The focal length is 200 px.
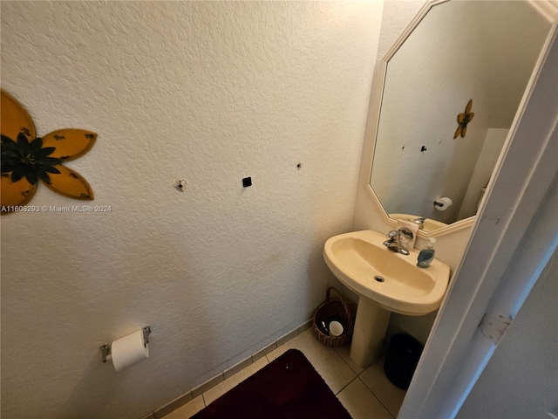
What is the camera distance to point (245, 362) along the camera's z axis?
4.10 feet

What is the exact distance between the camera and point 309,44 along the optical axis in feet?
2.69

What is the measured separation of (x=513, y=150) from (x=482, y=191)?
0.65 m

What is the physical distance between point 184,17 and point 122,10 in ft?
0.50

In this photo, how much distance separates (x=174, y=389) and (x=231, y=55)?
1531 millimetres

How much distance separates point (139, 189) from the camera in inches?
26.6

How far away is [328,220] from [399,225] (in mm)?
376

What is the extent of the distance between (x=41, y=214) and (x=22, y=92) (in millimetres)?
308

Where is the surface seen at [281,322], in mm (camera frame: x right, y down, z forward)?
(14, 724, 1314)

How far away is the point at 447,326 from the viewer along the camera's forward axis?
1.64 feet

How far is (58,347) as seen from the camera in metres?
0.72

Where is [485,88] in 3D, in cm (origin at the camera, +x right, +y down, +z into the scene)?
(80, -47, 80)

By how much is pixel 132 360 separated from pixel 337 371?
1.10m

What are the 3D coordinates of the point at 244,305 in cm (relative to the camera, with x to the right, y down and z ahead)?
(-18, 51, 110)

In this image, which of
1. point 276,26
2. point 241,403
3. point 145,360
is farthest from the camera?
point 241,403

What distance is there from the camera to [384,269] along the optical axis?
1111 millimetres

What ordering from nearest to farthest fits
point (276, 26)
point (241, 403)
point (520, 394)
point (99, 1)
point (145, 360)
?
point (520, 394) < point (99, 1) < point (276, 26) < point (145, 360) < point (241, 403)

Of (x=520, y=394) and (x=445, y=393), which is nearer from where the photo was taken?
(x=520, y=394)

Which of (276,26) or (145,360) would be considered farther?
(145,360)

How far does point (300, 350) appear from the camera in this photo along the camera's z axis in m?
1.35

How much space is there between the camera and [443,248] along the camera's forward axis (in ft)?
3.17

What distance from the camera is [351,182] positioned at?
4.03 ft

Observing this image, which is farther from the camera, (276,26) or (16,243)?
(276,26)
